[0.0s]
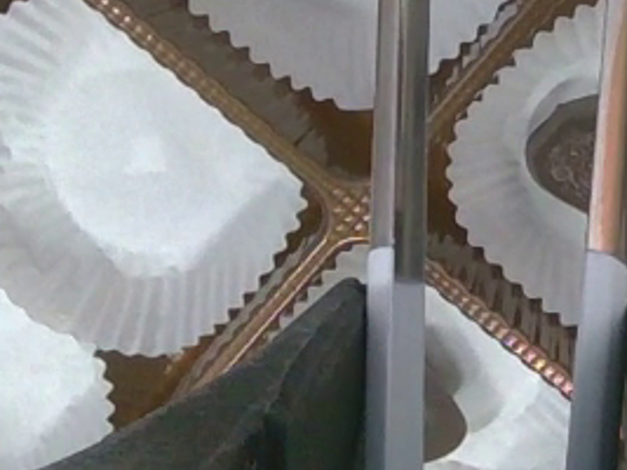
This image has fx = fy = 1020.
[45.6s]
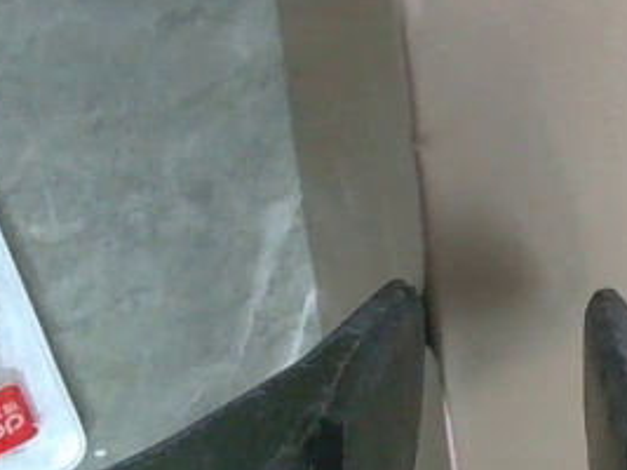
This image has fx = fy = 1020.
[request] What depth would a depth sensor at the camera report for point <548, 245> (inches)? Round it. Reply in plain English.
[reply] About 6 inches from the camera.
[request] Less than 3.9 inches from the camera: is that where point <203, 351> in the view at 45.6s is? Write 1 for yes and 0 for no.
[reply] 0
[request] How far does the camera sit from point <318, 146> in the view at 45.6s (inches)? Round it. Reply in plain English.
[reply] About 7 inches from the camera.
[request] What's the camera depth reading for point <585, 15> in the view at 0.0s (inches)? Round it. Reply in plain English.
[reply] About 9 inches from the camera.
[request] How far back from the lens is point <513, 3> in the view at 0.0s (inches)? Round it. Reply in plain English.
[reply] About 9 inches from the camera.
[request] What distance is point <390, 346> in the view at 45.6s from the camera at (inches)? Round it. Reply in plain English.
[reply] About 5 inches from the camera.
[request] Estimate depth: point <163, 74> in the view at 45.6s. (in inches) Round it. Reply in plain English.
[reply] Maybe 8 inches.
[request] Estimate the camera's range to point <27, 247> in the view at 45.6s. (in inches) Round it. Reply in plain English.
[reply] Roughly 8 inches.
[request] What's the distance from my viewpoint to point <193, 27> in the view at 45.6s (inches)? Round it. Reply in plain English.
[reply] 8 inches or so.
